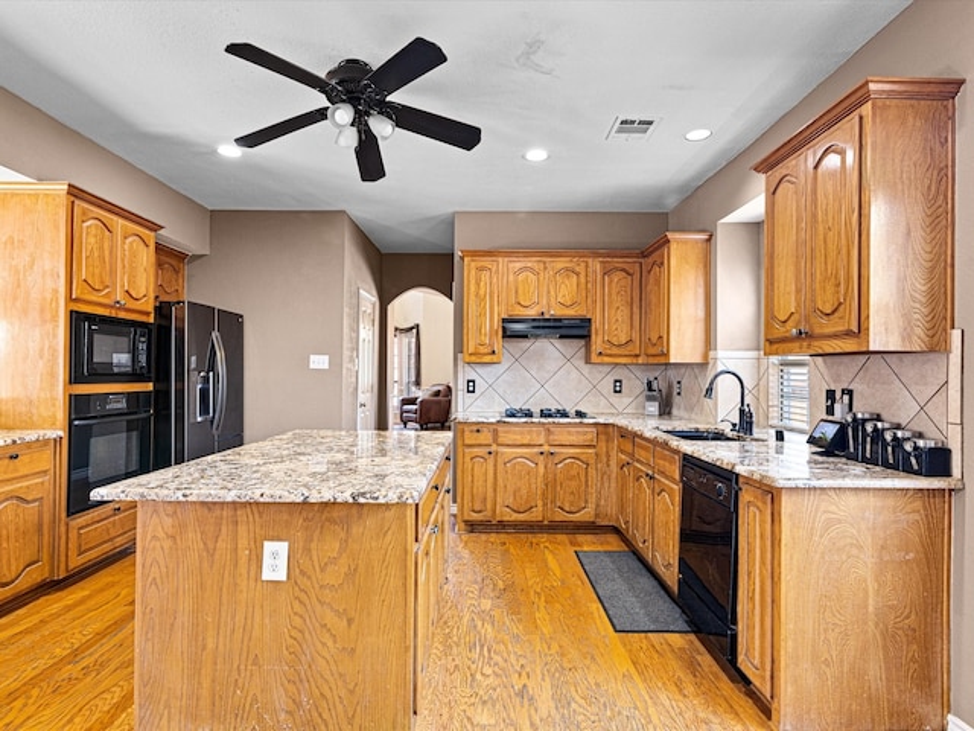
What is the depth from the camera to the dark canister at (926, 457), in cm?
189.3
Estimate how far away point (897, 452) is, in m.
2.04
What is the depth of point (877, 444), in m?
2.15
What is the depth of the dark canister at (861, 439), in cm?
224.8
